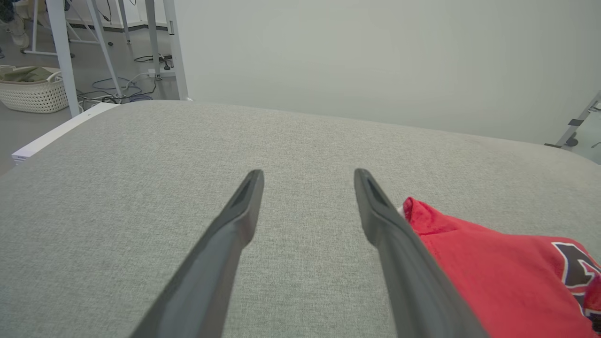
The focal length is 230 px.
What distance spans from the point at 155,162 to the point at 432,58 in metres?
0.658

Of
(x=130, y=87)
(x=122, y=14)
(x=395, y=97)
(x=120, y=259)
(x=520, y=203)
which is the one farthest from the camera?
(x=122, y=14)

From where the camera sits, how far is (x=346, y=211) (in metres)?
0.249

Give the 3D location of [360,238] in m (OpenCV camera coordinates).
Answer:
(0.059, 0.077, 0.225)

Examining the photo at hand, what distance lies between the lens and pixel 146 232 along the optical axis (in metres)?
0.204

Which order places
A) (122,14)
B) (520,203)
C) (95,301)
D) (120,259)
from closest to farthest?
(95,301) → (120,259) → (520,203) → (122,14)

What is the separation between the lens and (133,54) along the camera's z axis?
6.035ft

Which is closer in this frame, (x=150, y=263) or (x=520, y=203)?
(x=150, y=263)

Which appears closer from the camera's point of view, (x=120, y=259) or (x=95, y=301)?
(x=95, y=301)

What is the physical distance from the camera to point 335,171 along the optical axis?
0.301m

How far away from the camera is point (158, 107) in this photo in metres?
0.415

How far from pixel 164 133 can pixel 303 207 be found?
0.241 m

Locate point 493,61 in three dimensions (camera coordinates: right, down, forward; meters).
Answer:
(0.497, -0.255, 0.573)

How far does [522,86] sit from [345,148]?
618 millimetres

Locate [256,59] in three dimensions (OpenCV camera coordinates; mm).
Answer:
(-123, -278, 631)

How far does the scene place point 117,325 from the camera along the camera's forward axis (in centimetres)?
15.0

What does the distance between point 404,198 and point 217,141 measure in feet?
0.855

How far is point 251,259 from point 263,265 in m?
0.012

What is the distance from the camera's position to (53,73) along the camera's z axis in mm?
979

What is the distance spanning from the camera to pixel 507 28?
0.528 m

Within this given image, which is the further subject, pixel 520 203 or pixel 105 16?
pixel 105 16

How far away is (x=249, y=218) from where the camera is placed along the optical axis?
0.082 meters

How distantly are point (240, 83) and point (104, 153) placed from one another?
45.1 centimetres
